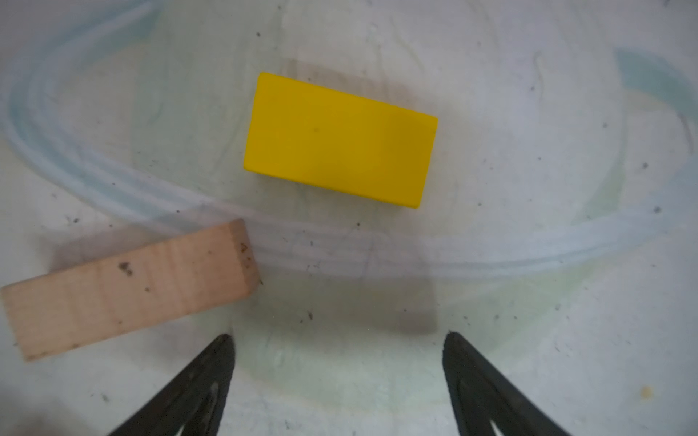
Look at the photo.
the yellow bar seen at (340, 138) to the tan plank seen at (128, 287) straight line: 8.5 centimeters
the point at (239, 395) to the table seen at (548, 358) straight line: 13.3 centimeters
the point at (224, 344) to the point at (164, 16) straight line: 11.2 centimeters
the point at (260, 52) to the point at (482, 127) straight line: 9.0 centimeters
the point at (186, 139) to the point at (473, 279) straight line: 12.5 centimeters
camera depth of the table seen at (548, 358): 10.8 centimeters
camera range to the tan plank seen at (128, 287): 8.2 centimeters
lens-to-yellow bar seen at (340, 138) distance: 8.1 centimeters
